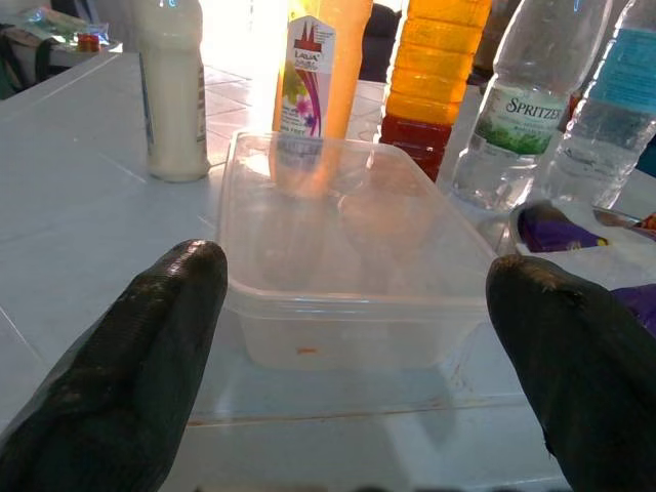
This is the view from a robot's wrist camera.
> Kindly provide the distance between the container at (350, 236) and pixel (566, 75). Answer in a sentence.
The segment joining the container at (350, 236) and pixel (566, 75) has a length of 204 millimeters.
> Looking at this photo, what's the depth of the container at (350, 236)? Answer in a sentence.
The container at (350, 236) sits 251 millimeters from the camera.
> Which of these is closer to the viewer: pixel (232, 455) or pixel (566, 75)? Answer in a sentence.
In this photo, of pixel (232, 455) and pixel (566, 75), the one closer to the camera is pixel (232, 455).
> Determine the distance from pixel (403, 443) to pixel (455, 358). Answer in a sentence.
Going straight from pixel (403, 443) to pixel (455, 358) covers 56 millimeters.
